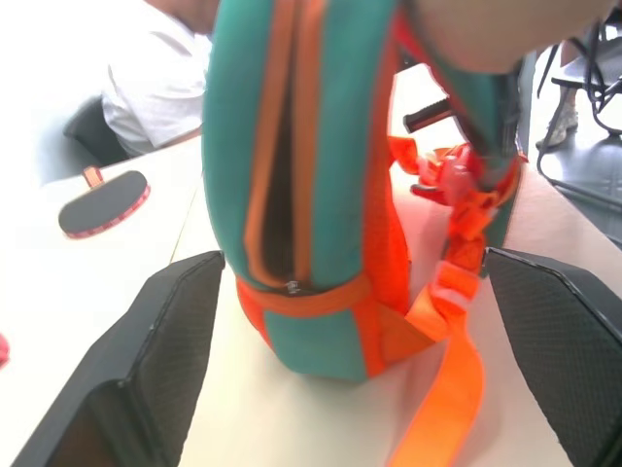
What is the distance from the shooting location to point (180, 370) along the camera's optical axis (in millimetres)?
71

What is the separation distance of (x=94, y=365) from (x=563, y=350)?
82 millimetres

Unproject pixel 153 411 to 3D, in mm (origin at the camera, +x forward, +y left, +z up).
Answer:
(61, 26, -28)

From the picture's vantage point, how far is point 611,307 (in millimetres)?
65

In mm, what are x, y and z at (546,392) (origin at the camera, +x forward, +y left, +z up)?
(77, -48, -32)

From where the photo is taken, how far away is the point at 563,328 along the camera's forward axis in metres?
0.072

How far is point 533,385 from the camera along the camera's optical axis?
0.082 metres

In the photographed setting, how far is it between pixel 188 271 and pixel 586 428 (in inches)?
3.13

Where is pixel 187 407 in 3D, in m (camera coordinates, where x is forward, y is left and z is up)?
(0.073, 0.024, -0.033)

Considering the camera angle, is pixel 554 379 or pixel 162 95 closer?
pixel 554 379

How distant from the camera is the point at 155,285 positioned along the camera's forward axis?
0.075 m

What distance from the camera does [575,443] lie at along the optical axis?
68 mm

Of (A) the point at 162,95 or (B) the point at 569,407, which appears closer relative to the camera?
(B) the point at 569,407

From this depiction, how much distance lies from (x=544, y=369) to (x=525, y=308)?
0.013m

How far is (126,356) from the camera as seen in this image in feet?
0.194

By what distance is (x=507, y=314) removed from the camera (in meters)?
0.093

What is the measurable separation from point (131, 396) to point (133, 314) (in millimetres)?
15

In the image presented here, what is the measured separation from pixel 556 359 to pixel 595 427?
13 mm

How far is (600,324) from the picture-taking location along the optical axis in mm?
63

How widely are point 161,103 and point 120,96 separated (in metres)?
0.097
